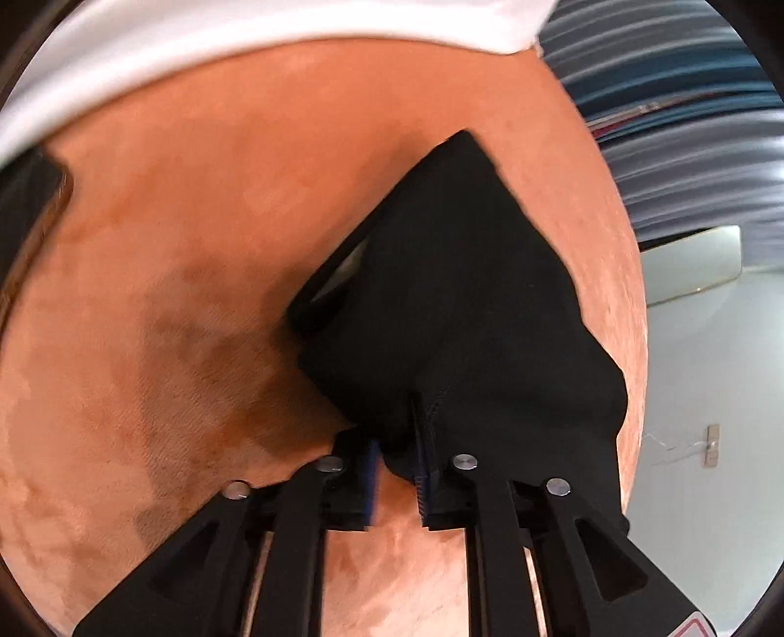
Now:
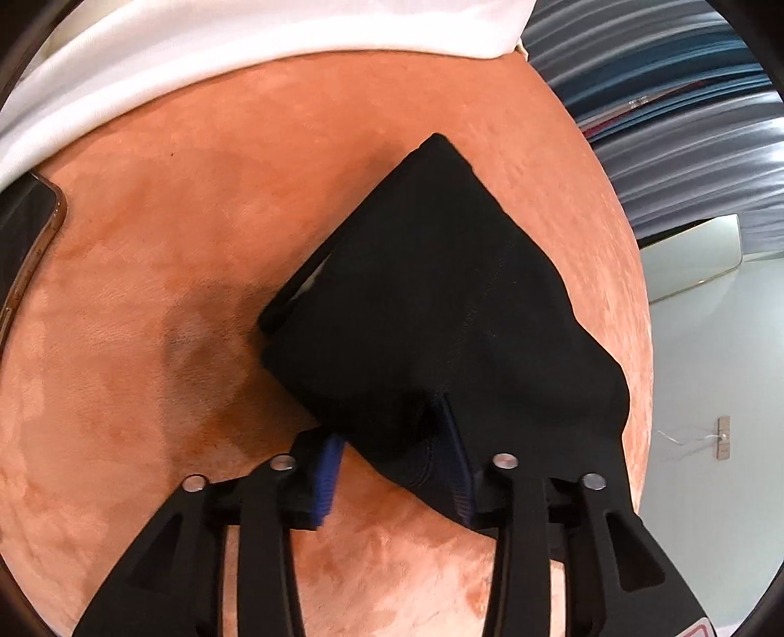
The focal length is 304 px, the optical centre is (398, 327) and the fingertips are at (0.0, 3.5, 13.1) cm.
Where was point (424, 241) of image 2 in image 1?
[453, 235]
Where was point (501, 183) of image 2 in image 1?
[515, 181]
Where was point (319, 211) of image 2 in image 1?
[344, 201]
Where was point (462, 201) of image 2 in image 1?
[488, 197]
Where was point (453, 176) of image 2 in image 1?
[475, 172]
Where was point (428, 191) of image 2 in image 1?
[456, 185]
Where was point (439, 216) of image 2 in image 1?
[467, 211]
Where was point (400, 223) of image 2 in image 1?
[430, 216]
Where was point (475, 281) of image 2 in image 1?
[499, 278]
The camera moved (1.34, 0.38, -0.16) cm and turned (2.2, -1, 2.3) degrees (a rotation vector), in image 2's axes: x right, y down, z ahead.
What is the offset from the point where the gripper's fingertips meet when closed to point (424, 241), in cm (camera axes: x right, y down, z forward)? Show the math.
Same point in image 1: (453, 235)
Lens distortion: small
Corrected for the turn = (453, 235) rotated by (-2.2, 1, -2.3) degrees = (454, 245)
Shift in x = 454 - 424 = 30 px
Pixels from centre = 454 - 398 = 56 px
Depth = (focal length * move right - pixels from centre * move ahead) / shift = (304 * 1.34 - 56 * (-0.16)) / 30 = (407.36 - (-8.96)) / 30 = 416.32 / 30 = 13.9 cm
Right of the camera: about 1.3 cm
Down from the camera: about -4.1 cm
Offset = (right, down, depth) - fingertips = (1.3, -4.1, 13.9) - (0.0, 3.5, 13.1) = (1.3, -7.6, 0.8) cm
Would closing now pinch that exact spot? no
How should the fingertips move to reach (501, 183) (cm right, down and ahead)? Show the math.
Same point in image 1: (515, 181)
Lens distortion: too large to triangulate
Depth: about 26.7 cm
Right of the camera: about 10.4 cm
Down from the camera: about -14.4 cm
Offset = (right, down, depth) - fingertips = (10.4, -14.4, 26.7) - (0.0, 3.5, 13.1) = (10.4, -17.9, 13.6) cm
Would closing now pinch that exact spot? no
